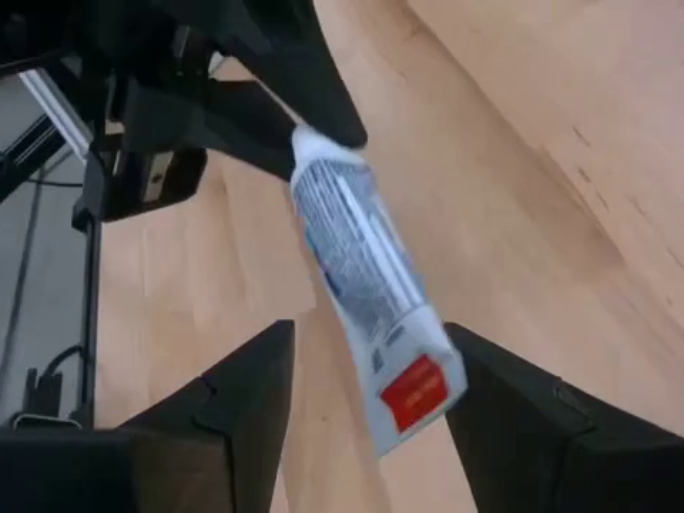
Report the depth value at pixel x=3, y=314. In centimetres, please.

224.6

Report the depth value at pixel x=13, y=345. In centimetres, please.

206.0

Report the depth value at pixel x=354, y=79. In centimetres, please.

33.3

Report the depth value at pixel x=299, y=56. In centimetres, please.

14.4

